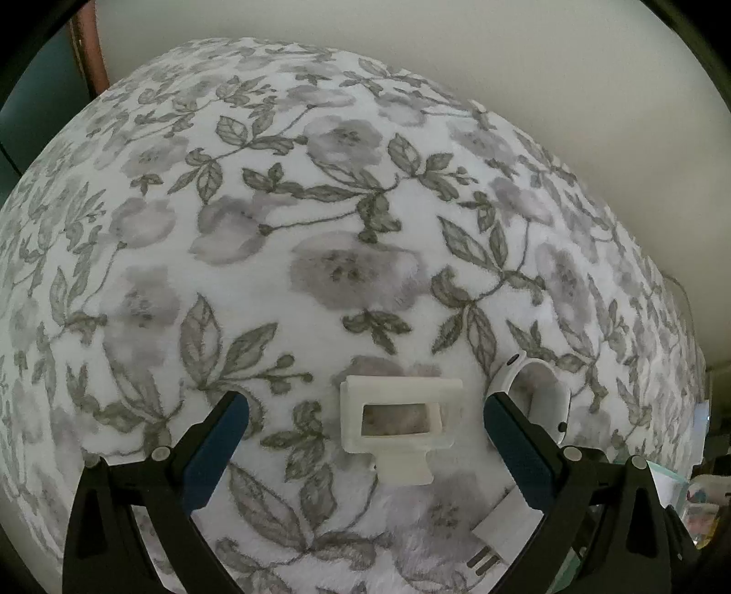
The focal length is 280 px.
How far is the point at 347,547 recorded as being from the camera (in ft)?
0.359

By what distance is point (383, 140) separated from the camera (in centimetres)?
19.6

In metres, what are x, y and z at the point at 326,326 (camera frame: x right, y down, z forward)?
(-0.019, 0.007, 0.144)

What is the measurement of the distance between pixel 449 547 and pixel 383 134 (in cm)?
29.8

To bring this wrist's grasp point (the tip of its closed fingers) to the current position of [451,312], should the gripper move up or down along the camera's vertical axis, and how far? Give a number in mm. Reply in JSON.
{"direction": "up", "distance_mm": 35}

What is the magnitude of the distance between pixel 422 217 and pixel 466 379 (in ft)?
0.346

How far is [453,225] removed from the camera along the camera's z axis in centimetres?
17.7

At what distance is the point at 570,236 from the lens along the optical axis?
20.1 centimetres

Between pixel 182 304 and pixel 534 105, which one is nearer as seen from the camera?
pixel 182 304

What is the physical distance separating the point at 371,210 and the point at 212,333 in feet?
0.391

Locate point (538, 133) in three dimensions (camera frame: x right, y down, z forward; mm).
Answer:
(221, -229, 251)

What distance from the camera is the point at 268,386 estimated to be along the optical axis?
0.425 feet

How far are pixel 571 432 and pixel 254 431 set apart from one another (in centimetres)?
20.3

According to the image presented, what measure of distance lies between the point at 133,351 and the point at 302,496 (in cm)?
12.3

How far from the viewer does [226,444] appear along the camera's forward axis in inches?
3.35

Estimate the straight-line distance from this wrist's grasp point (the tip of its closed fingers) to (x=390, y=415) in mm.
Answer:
22

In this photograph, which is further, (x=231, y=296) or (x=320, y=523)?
(x=231, y=296)

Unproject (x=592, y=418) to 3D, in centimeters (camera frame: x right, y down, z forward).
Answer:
(17.5, 8.0, 15.0)

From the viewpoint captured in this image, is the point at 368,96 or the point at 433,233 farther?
the point at 368,96

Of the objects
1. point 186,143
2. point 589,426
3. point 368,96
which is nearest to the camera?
point 589,426

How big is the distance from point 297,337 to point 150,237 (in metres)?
0.124

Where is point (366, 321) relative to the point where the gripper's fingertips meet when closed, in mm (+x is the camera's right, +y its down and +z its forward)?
(1, -30, 17)

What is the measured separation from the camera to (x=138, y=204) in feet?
0.482

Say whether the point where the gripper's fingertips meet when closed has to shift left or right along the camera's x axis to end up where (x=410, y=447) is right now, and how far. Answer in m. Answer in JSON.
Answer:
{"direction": "right", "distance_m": 0.020}

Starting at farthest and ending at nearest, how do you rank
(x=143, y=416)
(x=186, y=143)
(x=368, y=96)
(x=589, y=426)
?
1. (x=368, y=96)
2. (x=186, y=143)
3. (x=589, y=426)
4. (x=143, y=416)

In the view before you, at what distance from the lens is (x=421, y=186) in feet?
0.604

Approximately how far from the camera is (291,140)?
18.2 cm
